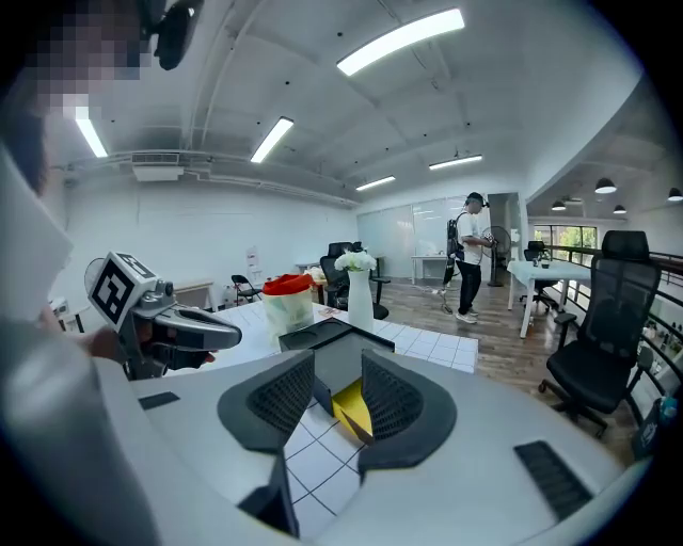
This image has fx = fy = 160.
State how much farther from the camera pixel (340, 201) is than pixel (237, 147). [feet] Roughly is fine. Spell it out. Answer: eight feet
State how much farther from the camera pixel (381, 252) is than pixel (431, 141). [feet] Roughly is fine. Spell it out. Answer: eight feet
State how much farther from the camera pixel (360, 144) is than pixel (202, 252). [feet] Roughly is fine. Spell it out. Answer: two feet
